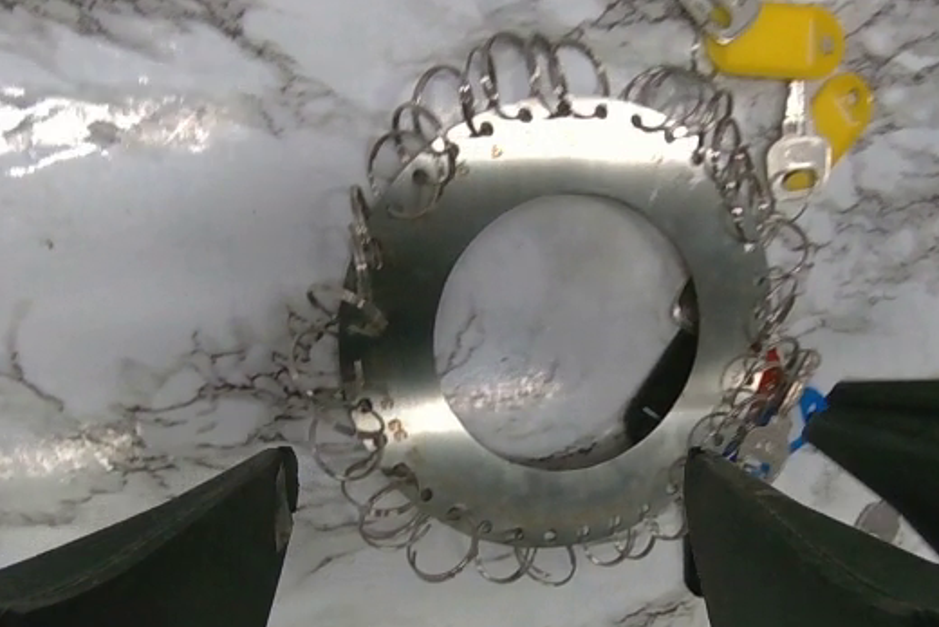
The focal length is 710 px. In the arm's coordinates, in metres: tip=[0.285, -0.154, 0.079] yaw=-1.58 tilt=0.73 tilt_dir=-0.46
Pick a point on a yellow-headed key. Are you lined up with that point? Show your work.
Yellow-headed key: pixel (795, 42)
Spot straight below the gripper: (415, 395)
Offset right in the picture ≈ 0.123 m
Offset up in the picture ≈ 0.104 m
Picture right, in the arm's axes = (cos(yaw), sin(yaw)) = (cos(-1.58), sin(-1.58)) = (-0.009, -1.000)
Picture up, in the arm's axes = (-sin(yaw), cos(yaw)) = (1.000, -0.009)
Move = offset right × picture right + offset up × picture up = 0.123 × (-0.009, -1.000) + 0.104 × (1.000, -0.009) = (0.103, -0.124) m
Target = tip + move = (0.285, -0.154) + (0.103, -0.124) = (0.388, -0.278) m
Distance to move = √(0.103² + (-0.124)²) = 0.161 m
Lined up (within 0.02 m)? 0.161 ≥ 0.02, so no
